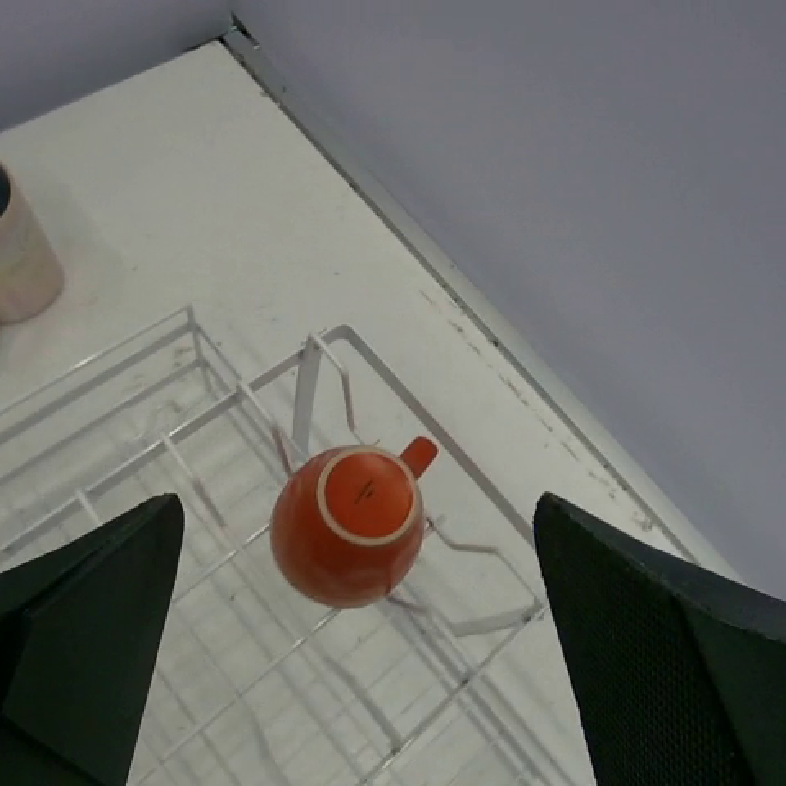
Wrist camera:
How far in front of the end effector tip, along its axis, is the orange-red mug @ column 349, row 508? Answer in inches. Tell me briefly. 1.6 in or so.
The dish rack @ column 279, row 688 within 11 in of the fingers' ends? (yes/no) no
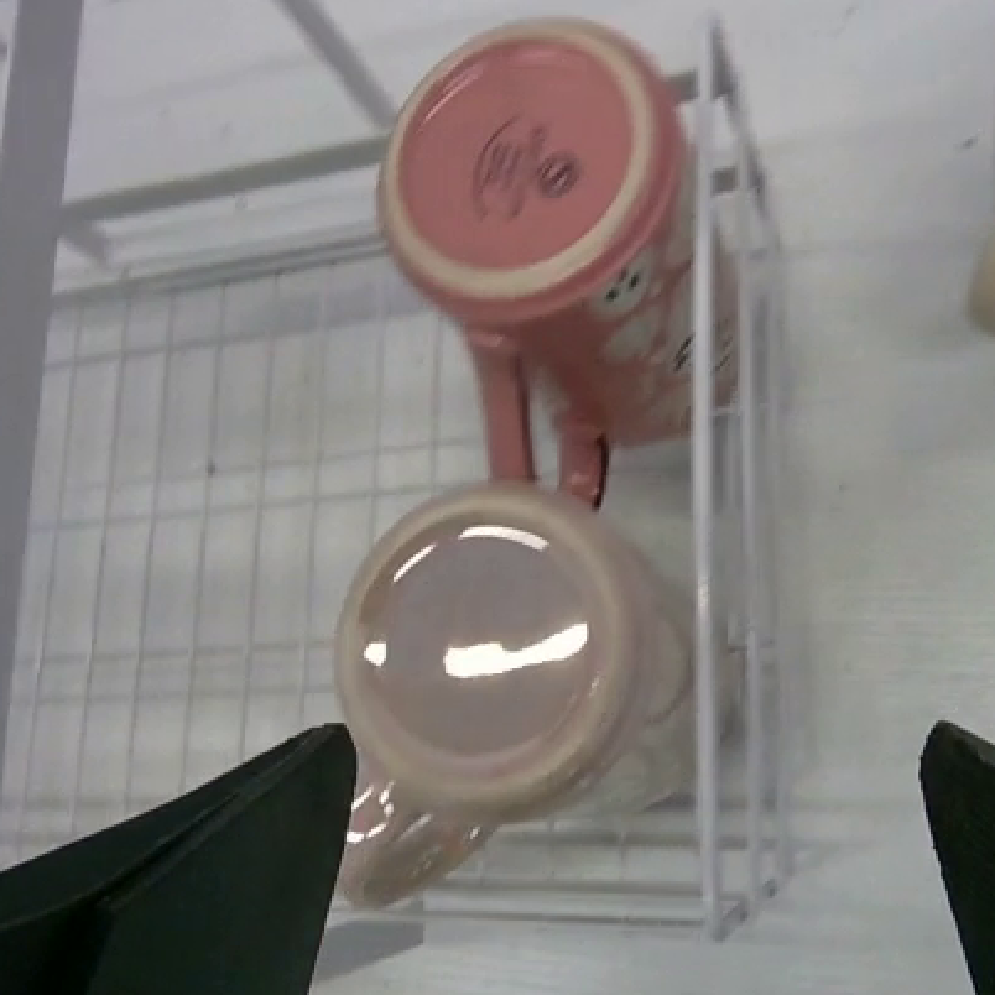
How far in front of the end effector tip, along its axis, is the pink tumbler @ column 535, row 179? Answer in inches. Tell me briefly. 6.6 in or so.
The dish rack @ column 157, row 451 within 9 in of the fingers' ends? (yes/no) no
